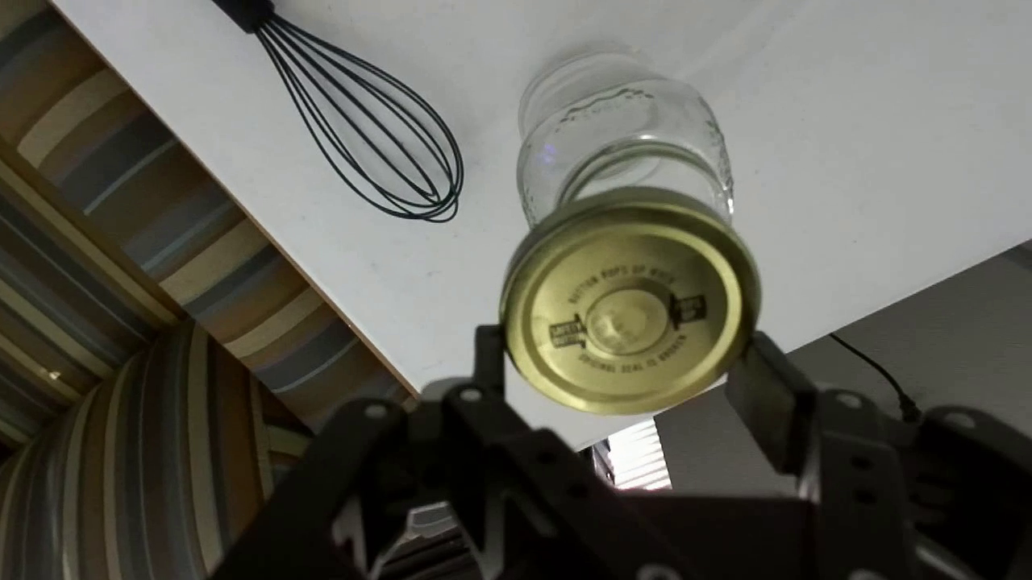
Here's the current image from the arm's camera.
The width of the gold round lid is 65mm.
The picture puts the gold round lid at a depth of 149mm.
